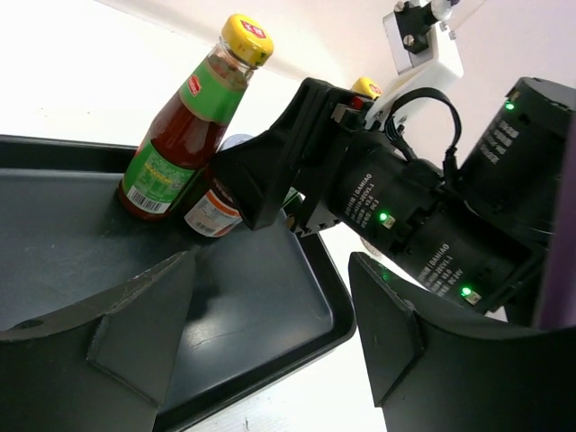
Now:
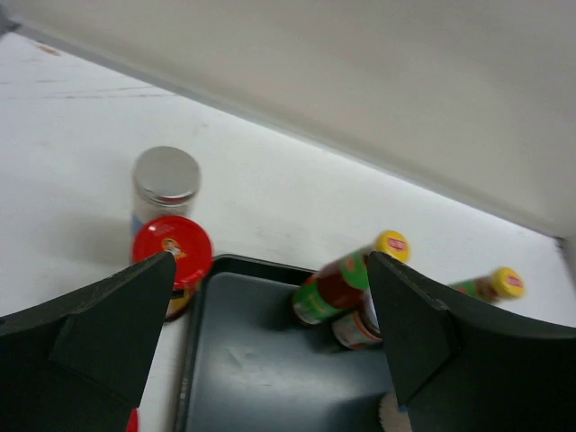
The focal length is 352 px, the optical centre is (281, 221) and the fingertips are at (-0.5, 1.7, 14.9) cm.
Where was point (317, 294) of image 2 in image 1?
[156, 156]
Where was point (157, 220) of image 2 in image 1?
out of view
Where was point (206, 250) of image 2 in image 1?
out of view
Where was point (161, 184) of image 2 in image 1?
out of view
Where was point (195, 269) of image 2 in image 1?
out of view
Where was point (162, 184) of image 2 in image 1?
out of view
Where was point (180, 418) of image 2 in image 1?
out of view
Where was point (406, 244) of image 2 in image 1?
[264, 32]
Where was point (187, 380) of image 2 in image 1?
out of view
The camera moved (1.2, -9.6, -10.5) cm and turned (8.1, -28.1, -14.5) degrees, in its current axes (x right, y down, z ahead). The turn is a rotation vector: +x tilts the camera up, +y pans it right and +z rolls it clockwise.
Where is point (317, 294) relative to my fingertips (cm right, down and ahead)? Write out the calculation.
In image 1: (156, 156)
Lens distortion: small
With the camera's turn undone = (156, 156) rotated by (-8.1, 28.1, 14.5) degrees = (346, 202)
Shift in y = 202 - 294 = -92 px
Pixels from centre = 202 - 221 = -19 px
Depth = (focal length * move down - pixels from centre * move ahead) / shift = (352 * (-9.6) - (-19) * (-10.5)) / (-92) = (-3379.2 - 199.5) / (-92) = -3578.7 / (-92) = 38.9 cm
Right of the camera = (x - centre x) * depth / focal length = (317 - 281) * 38.9 / 352 = 4.0 cm
Down from the camera = (y - centre y) * depth / focal length = (294 - 221) * 38.9 / 352 = 8.1 cm
Offset = (right, down, depth) - fingertips = (4.0, 8.1, 38.9) - (-0.5, 1.7, 14.9) = (4.5, 6.4, 24.0) cm
Would closing now pinch that exact spot? no
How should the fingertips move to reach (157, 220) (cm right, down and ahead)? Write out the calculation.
In image 1: out of view, so can't triangulate
Estimated depth ≈ 29.8 cm
Right of the camera = (x - centre x) * depth / focal length = (157 - 281) * 29.8 / 352 = -10.5 cm
Down from the camera = (y - centre y) * depth / focal length = (220 - 221) * 29.8 / 352 = -0.1 cm
Offset = (right, down, depth) - fingertips = (-10.5, -0.1, 29.8) - (-0.5, 1.7, 14.9) = (-10.0, -1.8, 14.9) cm
Would closing now pinch that exact spot? no
